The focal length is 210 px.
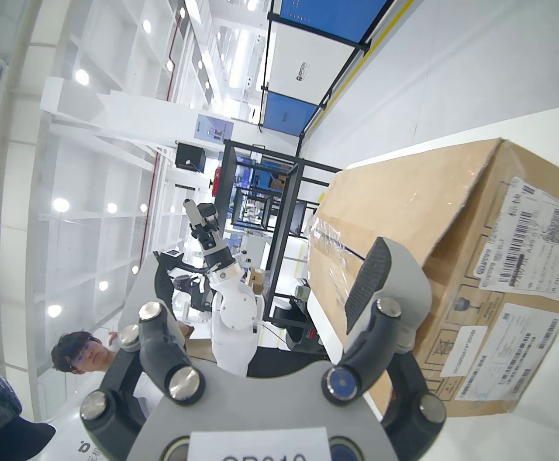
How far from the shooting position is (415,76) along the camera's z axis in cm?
138.0

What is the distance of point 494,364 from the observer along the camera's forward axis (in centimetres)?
17.0

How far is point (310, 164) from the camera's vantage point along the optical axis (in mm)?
964

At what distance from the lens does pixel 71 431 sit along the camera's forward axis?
0.352 m

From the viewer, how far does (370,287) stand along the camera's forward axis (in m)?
0.086

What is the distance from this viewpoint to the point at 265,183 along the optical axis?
152.41 inches

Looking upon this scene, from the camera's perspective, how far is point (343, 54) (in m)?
2.375

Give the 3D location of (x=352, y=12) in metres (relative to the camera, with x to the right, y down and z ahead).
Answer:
(0.786, -2.096, 1.845)

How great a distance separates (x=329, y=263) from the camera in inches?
13.79

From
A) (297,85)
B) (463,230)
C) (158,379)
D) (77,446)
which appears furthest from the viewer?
(297,85)

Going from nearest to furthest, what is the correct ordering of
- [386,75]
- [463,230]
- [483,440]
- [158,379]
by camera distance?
[158,379]
[463,230]
[483,440]
[386,75]

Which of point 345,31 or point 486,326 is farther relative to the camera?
point 345,31

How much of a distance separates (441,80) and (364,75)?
4.197 ft

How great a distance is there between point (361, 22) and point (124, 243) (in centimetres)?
580.8

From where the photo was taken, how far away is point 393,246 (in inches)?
3.54

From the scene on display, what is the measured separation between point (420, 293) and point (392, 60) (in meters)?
2.410

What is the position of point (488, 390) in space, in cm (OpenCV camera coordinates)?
(20.5, 14.9, 17.7)

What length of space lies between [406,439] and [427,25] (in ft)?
7.273

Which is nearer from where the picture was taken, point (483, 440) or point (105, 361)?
point (483, 440)

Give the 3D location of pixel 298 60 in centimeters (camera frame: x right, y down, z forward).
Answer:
(35.4, -221.7, 263.0)

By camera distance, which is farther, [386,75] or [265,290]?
[386,75]

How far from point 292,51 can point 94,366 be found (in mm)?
3463

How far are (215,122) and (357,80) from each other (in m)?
2.919
